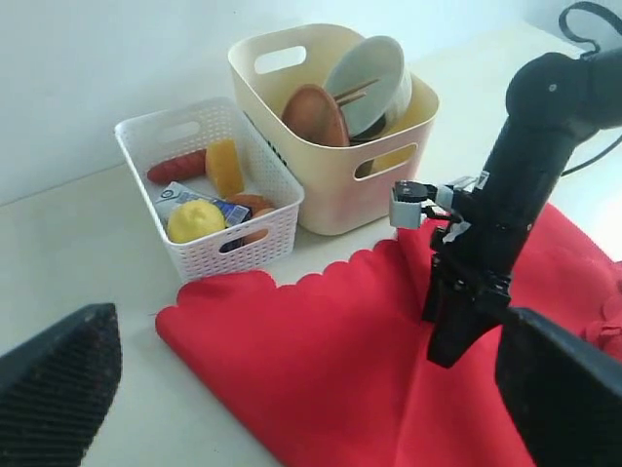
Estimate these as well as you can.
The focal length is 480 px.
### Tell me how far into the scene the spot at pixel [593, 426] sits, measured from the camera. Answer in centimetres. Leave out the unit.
8.7

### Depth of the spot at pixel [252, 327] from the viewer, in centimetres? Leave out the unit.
47.2

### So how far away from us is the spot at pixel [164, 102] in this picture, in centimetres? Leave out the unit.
61.2

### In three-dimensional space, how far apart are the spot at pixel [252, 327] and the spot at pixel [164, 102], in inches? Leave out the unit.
12.7

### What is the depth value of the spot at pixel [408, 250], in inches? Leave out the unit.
21.2

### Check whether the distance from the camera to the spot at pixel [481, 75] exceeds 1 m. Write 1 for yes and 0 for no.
0

